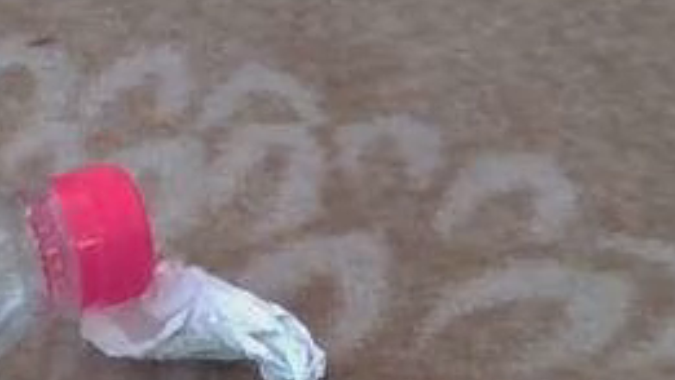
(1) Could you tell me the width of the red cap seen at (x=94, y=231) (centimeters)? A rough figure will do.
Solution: 3 cm
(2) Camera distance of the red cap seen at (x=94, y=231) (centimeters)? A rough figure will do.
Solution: 22 cm
